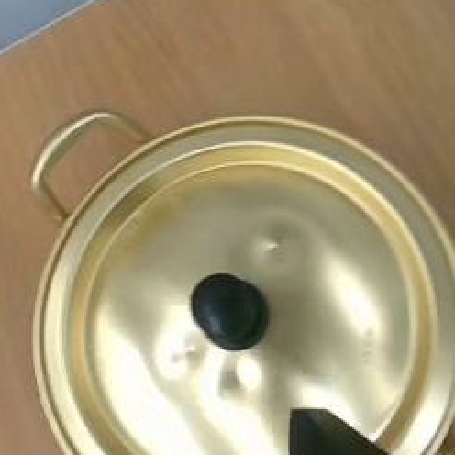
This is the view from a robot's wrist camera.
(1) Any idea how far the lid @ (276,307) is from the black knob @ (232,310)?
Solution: ~3.7 cm
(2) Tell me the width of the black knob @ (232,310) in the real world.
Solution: ~3.0 cm
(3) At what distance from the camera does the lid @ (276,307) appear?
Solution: ~28.4 cm
